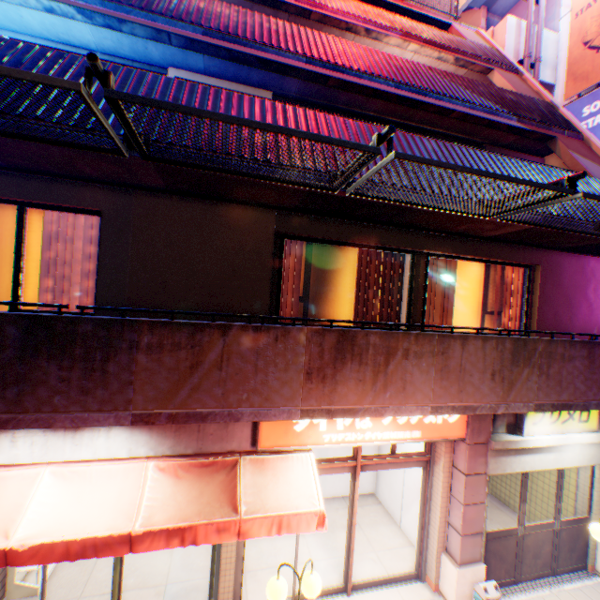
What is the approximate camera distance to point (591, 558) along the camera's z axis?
22.4ft

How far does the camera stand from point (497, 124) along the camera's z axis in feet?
23.5

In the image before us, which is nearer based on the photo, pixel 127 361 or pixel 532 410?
pixel 127 361

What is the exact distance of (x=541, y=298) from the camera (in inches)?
262

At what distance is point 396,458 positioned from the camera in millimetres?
6125

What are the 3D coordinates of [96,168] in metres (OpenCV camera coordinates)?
(-2.67, -1.73, 3.93)

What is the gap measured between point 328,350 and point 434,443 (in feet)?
13.5

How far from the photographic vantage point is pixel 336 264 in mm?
6098

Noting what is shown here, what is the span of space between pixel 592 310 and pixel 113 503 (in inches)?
400

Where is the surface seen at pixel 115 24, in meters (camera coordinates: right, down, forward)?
(-3.17, -4.74, 5.17)

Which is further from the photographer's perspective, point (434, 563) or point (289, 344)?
point (434, 563)

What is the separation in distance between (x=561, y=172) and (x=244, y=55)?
6.79 metres

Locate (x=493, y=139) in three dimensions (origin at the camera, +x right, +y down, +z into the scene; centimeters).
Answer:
(524, -435, 812)

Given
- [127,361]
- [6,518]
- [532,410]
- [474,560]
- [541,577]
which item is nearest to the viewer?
[127,361]

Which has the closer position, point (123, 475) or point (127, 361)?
point (127, 361)

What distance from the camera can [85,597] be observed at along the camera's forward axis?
5520 mm

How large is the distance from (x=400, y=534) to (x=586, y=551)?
4.09 metres

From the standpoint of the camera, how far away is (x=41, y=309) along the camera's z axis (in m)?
4.61

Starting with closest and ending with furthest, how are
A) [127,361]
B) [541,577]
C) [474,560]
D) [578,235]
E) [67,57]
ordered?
[127,361]
[67,57]
[578,235]
[474,560]
[541,577]

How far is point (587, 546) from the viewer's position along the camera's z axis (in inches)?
271

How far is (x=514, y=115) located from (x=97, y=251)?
31.8 feet

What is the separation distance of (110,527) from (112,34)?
8.10 meters

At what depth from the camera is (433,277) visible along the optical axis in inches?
250
